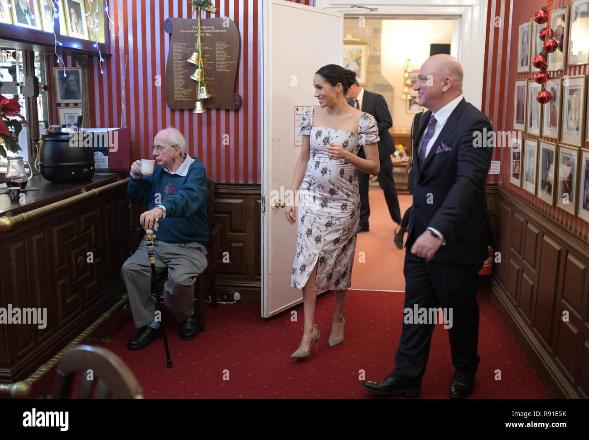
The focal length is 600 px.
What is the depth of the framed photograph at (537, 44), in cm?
371.9
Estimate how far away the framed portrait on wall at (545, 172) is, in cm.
348.0
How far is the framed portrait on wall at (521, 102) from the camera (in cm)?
406.6
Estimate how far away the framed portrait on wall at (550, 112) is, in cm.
334.4
